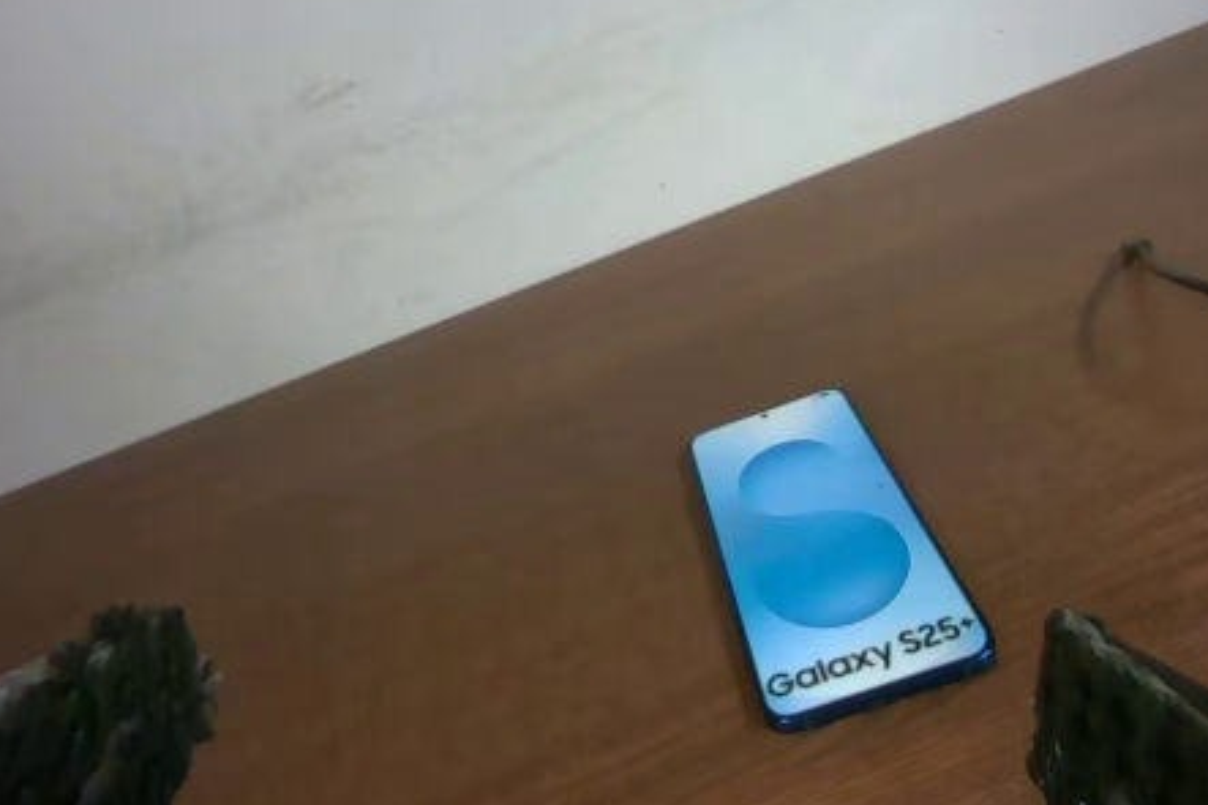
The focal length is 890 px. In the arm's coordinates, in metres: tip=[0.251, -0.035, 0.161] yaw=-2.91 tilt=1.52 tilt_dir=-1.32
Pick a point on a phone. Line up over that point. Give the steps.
Phone: pixel (865, 631)
Spot straight below the gripper: below the image
Offset right in the image ≈ 0.024 m
Offset up in the image ≈ 0.141 m
Image right, in the arm's axes = (cos(yaw), sin(yaw)) = (cos(-2.91), sin(-2.91)) = (-0.973, -0.230)
Image up, in the arm's axes = (-sin(yaw), cos(yaw)) = (0.230, -0.973)
Move = offset right · image right + offset up · image up = 0.024 · (-0.973, -0.230) + 0.141 · (0.230, -0.973) = (0.009, -0.143) m
Target = tip + move = (0.251, -0.035) + (0.009, -0.143) = (0.260, -0.178) m
Length of the move = √(0.009² + (-0.143)²) = 0.143 m
Lined up to begin with (within 0.02 m)? 0.143 ≥ 0.02, so no
